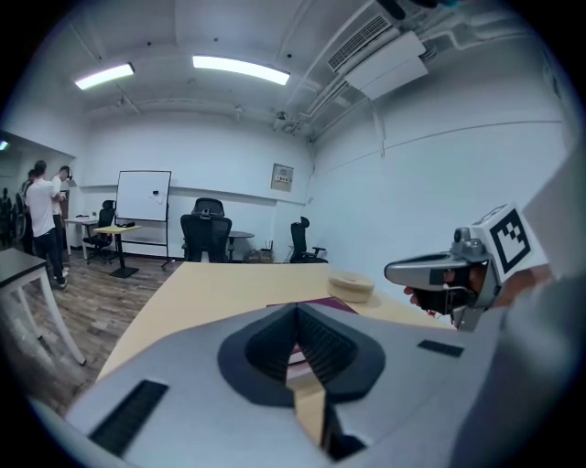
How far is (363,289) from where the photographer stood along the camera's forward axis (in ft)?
1.642

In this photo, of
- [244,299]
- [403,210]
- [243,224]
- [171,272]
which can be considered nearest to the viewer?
[244,299]

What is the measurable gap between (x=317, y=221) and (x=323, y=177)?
34.65 inches

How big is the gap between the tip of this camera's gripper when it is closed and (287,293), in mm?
487

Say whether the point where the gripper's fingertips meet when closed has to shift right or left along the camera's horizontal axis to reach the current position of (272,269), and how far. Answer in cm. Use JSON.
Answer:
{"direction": "left", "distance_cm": 13.6}

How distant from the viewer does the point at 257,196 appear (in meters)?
2.715

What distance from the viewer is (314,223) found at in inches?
108.67

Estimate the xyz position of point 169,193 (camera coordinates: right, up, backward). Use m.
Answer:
(-2.327, 0.797, -2.020)

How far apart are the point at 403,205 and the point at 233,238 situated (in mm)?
2447

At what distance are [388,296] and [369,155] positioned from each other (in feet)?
6.035

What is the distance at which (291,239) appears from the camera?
3.078m

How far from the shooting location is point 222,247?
54.31 inches

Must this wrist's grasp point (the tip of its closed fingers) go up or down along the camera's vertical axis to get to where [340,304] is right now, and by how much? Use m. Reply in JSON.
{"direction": "down", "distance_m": 0.149}

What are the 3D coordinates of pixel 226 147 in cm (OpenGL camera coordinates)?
(-128.8, 170.1, -224.0)

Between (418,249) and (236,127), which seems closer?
(418,249)

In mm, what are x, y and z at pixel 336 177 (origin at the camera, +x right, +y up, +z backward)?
(743, 1000, -2220)

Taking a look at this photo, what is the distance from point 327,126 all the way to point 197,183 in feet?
8.887

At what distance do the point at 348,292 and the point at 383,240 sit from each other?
4.122 ft

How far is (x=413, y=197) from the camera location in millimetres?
1124

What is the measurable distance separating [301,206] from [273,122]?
193.9 centimetres

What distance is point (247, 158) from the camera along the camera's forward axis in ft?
8.015

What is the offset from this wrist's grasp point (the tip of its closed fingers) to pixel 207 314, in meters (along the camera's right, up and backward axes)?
(-0.268, -0.188, -0.232)

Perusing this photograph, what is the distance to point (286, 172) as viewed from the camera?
2.777 m

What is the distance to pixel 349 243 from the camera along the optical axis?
1925mm

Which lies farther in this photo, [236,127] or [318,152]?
[318,152]

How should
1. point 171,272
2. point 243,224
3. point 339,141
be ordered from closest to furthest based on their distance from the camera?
point 171,272
point 339,141
point 243,224
